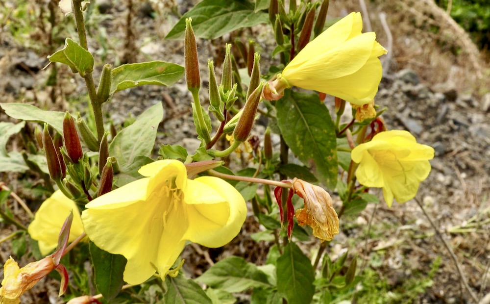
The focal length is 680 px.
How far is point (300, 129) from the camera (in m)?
0.383
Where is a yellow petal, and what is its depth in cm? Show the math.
Position in the image: (216, 215)
Opposite edges: (204, 245), (230, 184)
Span in the image = √((230 - 204)² + (245 - 184)²) = 66 px
True span ≈ 2.7 cm
Distance from the camera = focal length · true span / span in the image = 680 · 2.7 / 66 = 27.8 cm
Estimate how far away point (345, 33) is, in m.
0.322
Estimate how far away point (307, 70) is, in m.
0.328
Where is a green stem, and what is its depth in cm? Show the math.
Position in the image: (200, 115)
Opposite edges: (193, 89), (207, 142)
Span in the image = √((207 - 193)² + (142 - 89)²) = 55 px
True span ≈ 2.5 cm
Distance from the camera = focal length · true span / span in the image = 680 · 2.5 / 55 = 30.9 cm
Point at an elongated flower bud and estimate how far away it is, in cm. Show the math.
Position in the image: (191, 58)
Opposite edges: (187, 18), (193, 90)
Span in the image = √((193 - 187)² + (90 - 18)²) = 72 px
True span ≈ 3.3 cm
Distance from the camera = focal length · true span / span in the image = 680 · 3.3 / 72 = 31.2 cm
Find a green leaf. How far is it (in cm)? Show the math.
Position in the image: (310, 133)
Opposite edges: (288, 90), (334, 187)
Span in the image = √((334 - 288)² + (187 - 90)²) = 107 px
True span ≈ 5.9 cm
Distance from the camera = focal length · true span / span in the image = 680 · 5.9 / 107 = 37.5 cm
